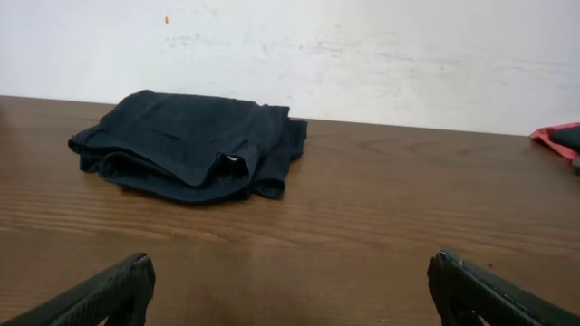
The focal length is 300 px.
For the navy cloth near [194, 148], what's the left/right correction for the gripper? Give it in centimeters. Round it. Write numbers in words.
fourteen centimetres left
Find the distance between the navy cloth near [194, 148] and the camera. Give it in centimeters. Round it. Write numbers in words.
forty-two centimetres
